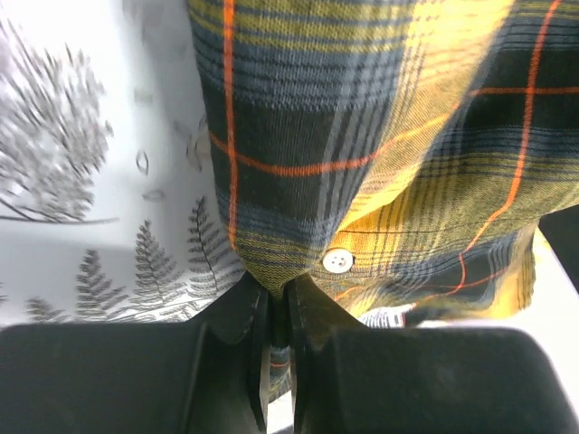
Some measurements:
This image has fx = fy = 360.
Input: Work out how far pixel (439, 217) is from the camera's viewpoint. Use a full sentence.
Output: The distance from the camera to pixel (439, 217) is 15.0 cm.
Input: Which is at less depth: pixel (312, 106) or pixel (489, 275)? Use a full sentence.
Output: Of pixel (489, 275) and pixel (312, 106), the one nearer the lens is pixel (312, 106).
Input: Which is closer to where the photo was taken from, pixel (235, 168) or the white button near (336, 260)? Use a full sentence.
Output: Between pixel (235, 168) and the white button near (336, 260), the one that comes first in depth is pixel (235, 168).
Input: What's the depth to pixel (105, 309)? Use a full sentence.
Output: Looking through the camera, pixel (105, 309) is about 12.2 cm away.
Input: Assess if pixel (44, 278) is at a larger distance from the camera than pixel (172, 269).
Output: no
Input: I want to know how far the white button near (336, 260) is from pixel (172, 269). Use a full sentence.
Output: The direct distance between the white button near (336, 260) and pixel (172, 269) works out to 6.8 cm.
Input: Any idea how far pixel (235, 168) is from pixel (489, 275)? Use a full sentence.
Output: The segment joining pixel (235, 168) and pixel (489, 275) has a length of 17.1 cm.
